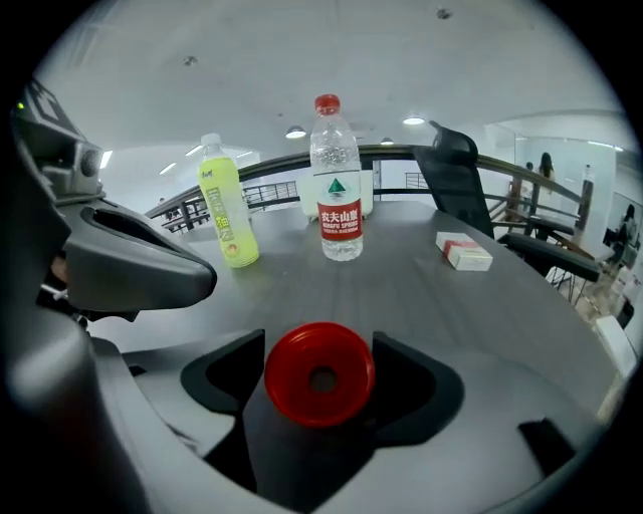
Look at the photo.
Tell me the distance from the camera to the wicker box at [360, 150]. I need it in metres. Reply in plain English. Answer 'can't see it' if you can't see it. can't see it
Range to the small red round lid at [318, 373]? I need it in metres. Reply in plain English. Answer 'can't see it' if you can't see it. It's roughly 0.095 m from the lens.
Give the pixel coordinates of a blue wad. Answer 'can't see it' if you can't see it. can't see it
